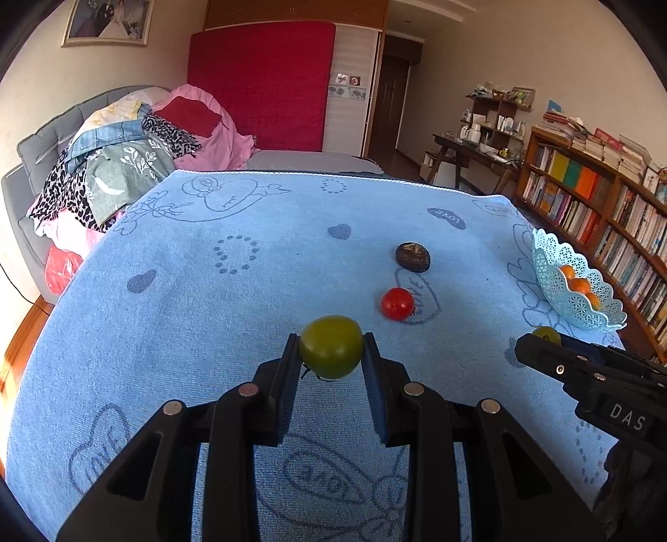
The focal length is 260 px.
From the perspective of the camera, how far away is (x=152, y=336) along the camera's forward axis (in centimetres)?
16.6

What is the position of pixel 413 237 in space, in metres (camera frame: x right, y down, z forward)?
(0.113, -0.052, 0.338)

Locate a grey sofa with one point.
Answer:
(42, 138)

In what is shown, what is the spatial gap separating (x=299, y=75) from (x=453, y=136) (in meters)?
1.86

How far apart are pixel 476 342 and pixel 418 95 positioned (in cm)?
505.9

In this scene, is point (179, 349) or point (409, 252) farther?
point (409, 252)

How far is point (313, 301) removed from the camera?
0.741 ft

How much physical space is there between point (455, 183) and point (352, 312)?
303.7 centimetres

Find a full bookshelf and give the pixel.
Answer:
(592, 204)

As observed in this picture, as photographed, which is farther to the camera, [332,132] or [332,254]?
[332,132]

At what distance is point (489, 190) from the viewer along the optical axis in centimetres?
211.1

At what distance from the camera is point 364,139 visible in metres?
3.11

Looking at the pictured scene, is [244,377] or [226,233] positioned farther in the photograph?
[226,233]

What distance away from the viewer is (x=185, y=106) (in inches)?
50.10

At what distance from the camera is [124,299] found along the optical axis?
0.603ft

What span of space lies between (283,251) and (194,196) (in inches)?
8.07

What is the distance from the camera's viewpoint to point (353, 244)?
0.992 feet

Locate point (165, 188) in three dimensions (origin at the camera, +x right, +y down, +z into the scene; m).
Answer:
(-0.290, -0.152, 0.364)

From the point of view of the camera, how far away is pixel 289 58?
2.11 meters
